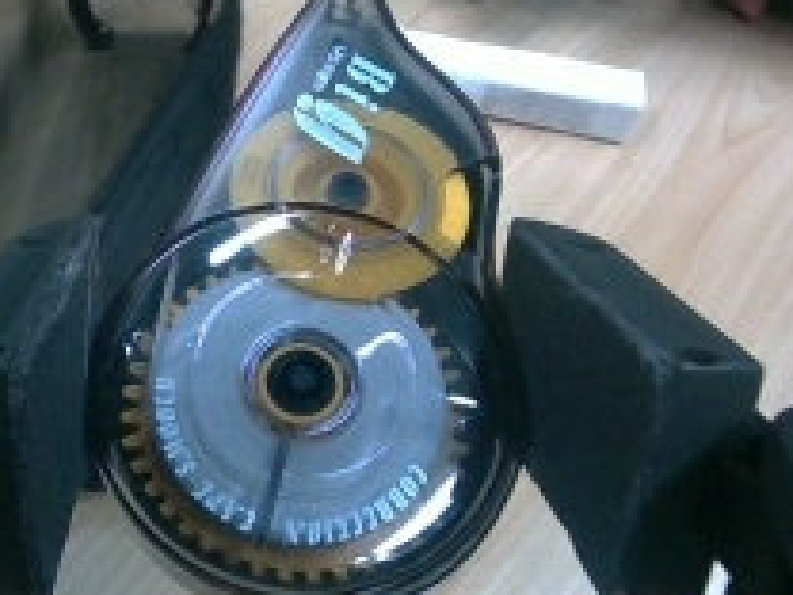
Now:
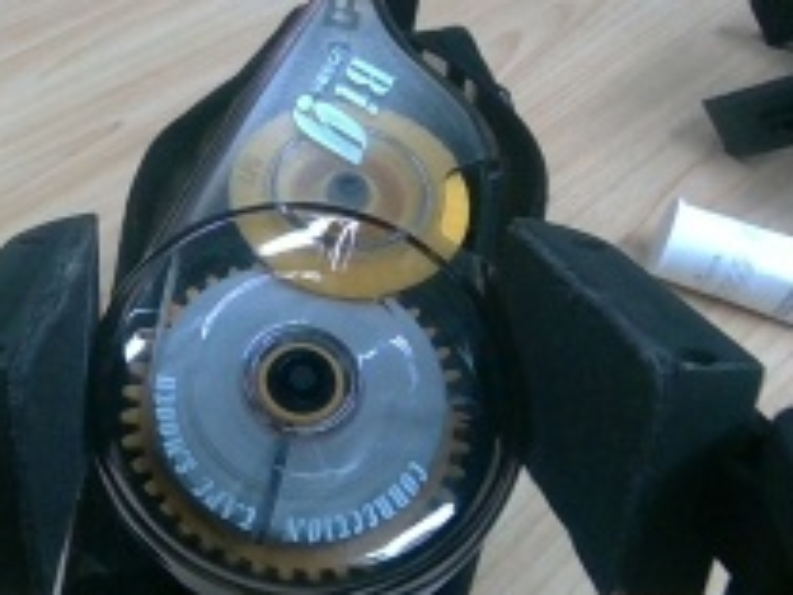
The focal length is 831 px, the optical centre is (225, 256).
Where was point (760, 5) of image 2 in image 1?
out of view
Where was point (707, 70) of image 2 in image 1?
out of view
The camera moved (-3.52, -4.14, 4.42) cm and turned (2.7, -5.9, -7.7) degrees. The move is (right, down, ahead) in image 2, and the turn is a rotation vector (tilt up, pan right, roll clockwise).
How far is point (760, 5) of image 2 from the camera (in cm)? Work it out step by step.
Same point in image 1: out of view, so can't triangulate
Estimated depth ≈ 33.9 cm
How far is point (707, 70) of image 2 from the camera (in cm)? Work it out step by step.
Same point in image 1: out of view, so can't triangulate
Estimated depth ≈ 33.7 cm
